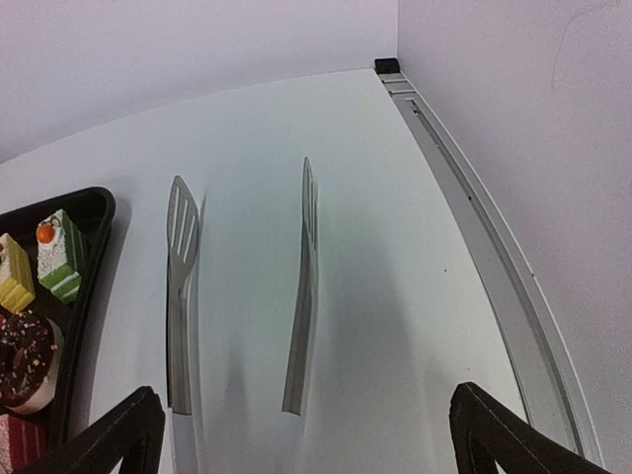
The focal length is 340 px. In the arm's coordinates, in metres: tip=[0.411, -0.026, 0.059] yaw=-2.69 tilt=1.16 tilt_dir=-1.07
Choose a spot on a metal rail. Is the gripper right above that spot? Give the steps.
Metal rail: at (494, 248)
Going straight down, the gripper lands at: (321, 434)
Error right in the picture ≈ 0.118 m
Error up in the picture ≈ 0.104 m
Picture right, in the arm's axes = (cos(yaw), sin(yaw)) = (cos(-2.69), sin(-2.69)) = (-0.900, -0.436)
Picture up, in the arm's axes = (-sin(yaw), cos(yaw)) = (0.436, -0.900)
Move = error right * picture right + error up * picture up = 0.118 * (-0.900, -0.436) + 0.104 * (0.436, -0.900) = (-0.061, -0.145) m
Goal = tip + move = (0.411, -0.026) + (-0.061, -0.145) = (0.350, -0.171) m
Length of the move = sqrt((-0.061)^2 + (-0.145)^2) = 0.157 m
Lined up (within 0.02 m)? 0.157 >= 0.02, so no
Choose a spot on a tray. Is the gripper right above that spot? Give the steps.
Tray: at (94, 211)
Going straight down, the gripper lands at: (321, 434)
Error right in the picture ≈ -0.187 m
Error up in the picture ≈ 0.160 m
Picture right, in the arm's axes = (cos(yaw), sin(yaw)) = (cos(-2.69), sin(-2.69)) = (-0.900, -0.436)
Picture up, in the arm's axes = (-sin(yaw), cos(yaw)) = (0.436, -0.900)
Move = error right * picture right + error up * picture up = -0.187 * (-0.900, -0.436) + 0.160 * (0.436, -0.900) = (0.238, -0.062) m
Goal = tip + move = (0.411, -0.026) + (0.238, -0.062) = (0.649, -0.088) m
Length of the move = sqrt(0.238^2 + (-0.062)^2) = 0.246 m
Lined up (within 0.02 m)? 0.246 >= 0.02, so no
